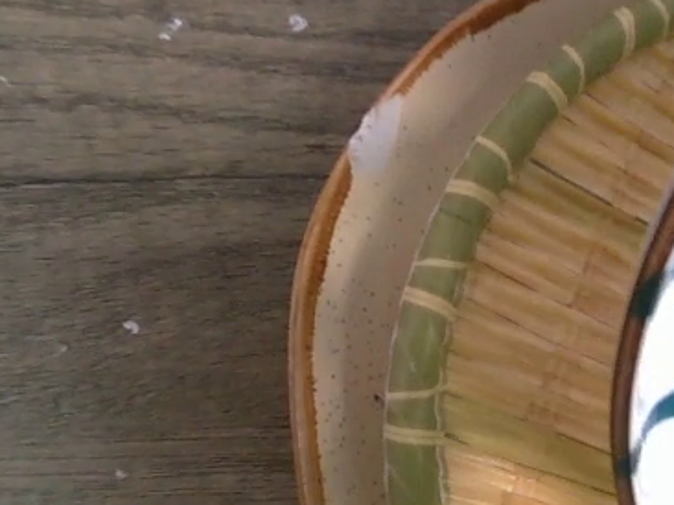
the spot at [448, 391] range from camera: 5 inches
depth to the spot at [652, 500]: 4 inches
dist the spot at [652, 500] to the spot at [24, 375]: 5 inches
